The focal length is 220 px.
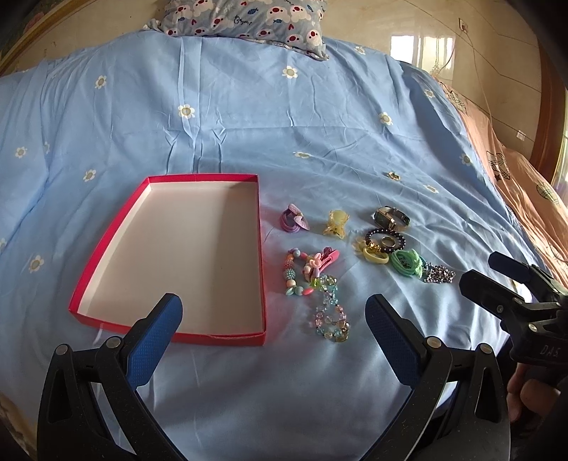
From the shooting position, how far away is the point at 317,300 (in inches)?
8.42

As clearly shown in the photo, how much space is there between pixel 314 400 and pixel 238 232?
0.745ft

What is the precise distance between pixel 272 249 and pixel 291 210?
7.2 cm

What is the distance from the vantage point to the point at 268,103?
1.766 feet

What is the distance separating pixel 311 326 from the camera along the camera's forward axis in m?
0.19

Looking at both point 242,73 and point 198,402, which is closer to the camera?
point 198,402

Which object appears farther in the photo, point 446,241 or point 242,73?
point 242,73

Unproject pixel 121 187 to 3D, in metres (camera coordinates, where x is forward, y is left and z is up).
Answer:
(0.405, 0.347, 0.105)

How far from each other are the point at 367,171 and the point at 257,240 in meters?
0.34

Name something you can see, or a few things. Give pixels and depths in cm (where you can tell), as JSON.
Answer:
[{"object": "tangled bead bracelets", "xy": [329, 293]}, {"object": "blue sheet", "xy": [284, 124], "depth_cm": 54.9}, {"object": "empty red box", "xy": [170, 255], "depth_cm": 25.5}]

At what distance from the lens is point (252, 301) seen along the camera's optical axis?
0.706ft

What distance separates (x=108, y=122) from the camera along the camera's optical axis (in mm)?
433

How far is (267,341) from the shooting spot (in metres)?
0.18

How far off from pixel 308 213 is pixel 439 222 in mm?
257

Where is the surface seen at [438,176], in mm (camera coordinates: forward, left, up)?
(524, -515, 177)

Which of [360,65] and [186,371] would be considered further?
[360,65]

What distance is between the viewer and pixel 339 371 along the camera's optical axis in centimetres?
15.1

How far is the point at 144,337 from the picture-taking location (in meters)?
0.07
